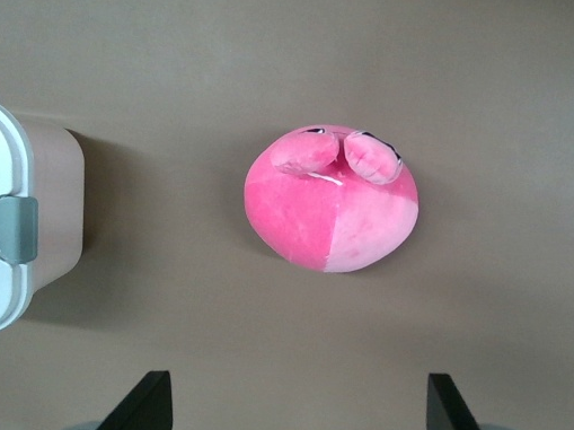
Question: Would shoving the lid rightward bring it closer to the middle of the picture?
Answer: Yes.

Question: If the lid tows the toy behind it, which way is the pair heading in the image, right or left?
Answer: Left.

